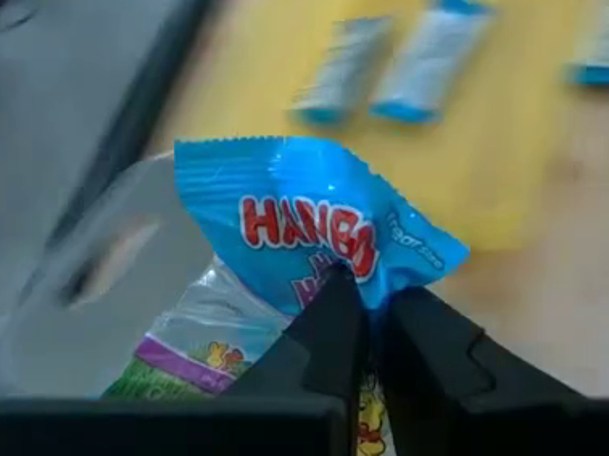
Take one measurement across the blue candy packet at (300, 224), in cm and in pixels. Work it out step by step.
Physical size ≈ 3.9 cm
Edge pixels: (248, 288), (357, 156)
Size in pixels = √((357 - 248)² + (288 - 156)²) = 171 px
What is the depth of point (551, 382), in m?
0.061
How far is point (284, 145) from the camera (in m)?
0.110
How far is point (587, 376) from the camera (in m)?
0.224
